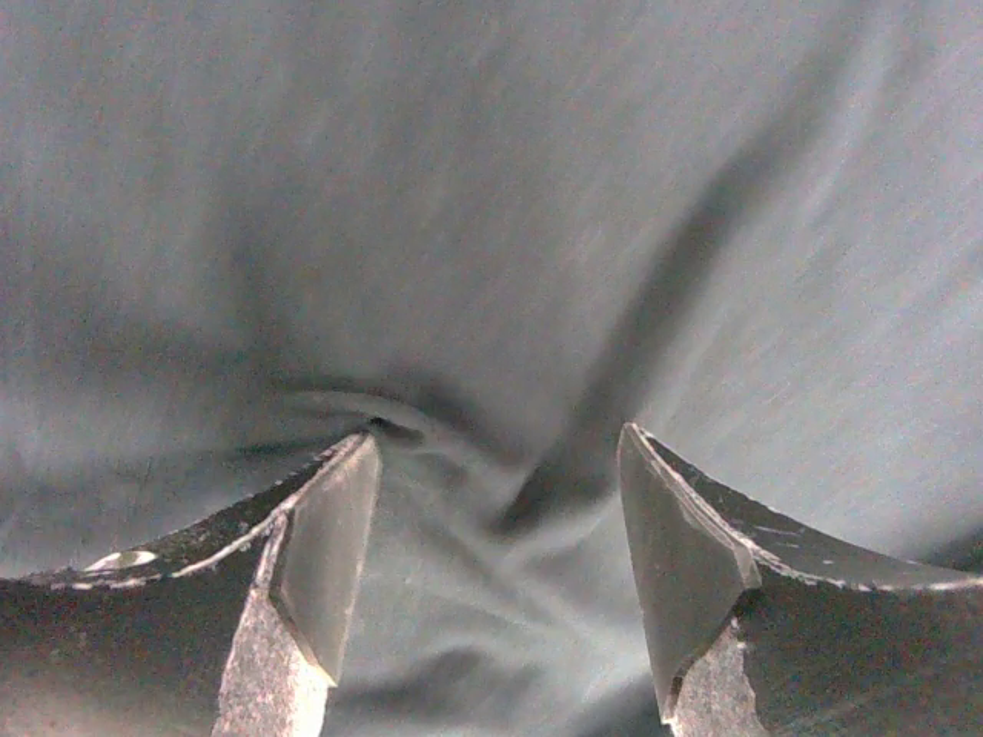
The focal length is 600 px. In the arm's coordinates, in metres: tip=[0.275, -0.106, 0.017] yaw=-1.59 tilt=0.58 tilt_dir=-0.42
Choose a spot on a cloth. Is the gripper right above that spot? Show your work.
Cloth: pixel (507, 231)
Spot straight below the gripper: (483, 428)
Error right in the picture ≈ 0.006 m
Error up in the picture ≈ 0.051 m
Picture right, in the arm's axes = (cos(yaw), sin(yaw)) = (cos(-1.59), sin(-1.59)) = (-0.019, -1.000)
Picture up, in the arm's axes = (-sin(yaw), cos(yaw)) = (1.000, -0.019)
Move = error right × picture right + error up × picture up = 0.006 × (-0.019, -1.000) + 0.051 × (1.000, -0.019) = (0.051, -0.007) m
Goal = tip + move = (0.275, -0.106) + (0.051, -0.007) = (0.326, -0.113) m
Distance to move = √(0.051² + (-0.007)²) = 0.051 m
Lined up (within 0.02 m)? 0.051 ≥ 0.02, so no
